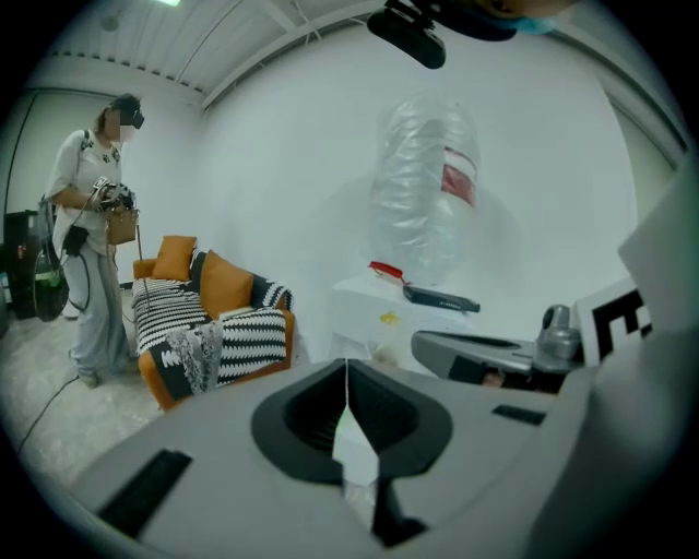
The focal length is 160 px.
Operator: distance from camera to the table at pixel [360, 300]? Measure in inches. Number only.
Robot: 12.4
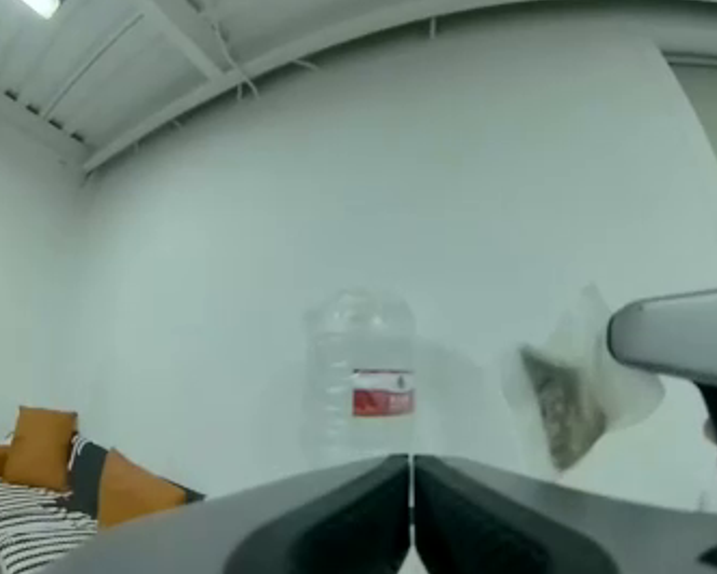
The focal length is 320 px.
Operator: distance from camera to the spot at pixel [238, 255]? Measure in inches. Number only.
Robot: 54.4
